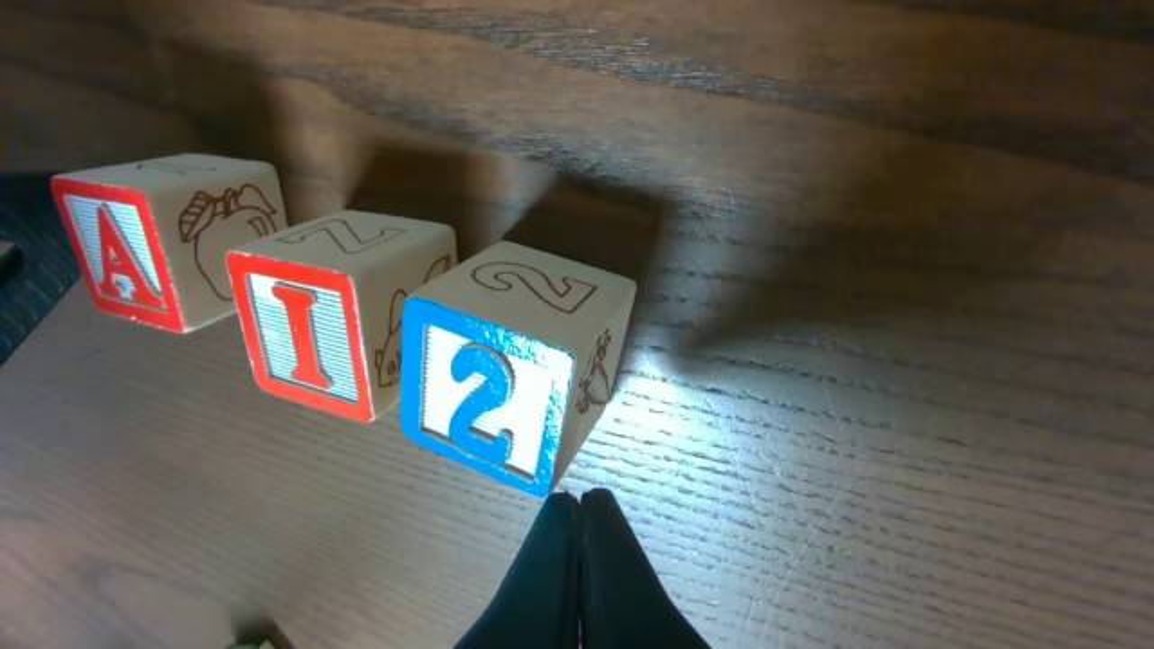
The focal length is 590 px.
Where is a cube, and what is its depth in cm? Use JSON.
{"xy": [327, 276], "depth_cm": 9.6}
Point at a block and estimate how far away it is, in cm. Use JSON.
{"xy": [157, 213], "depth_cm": 10.7}
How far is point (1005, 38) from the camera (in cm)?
7.5
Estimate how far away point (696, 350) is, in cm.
10.9
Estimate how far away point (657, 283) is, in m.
0.107
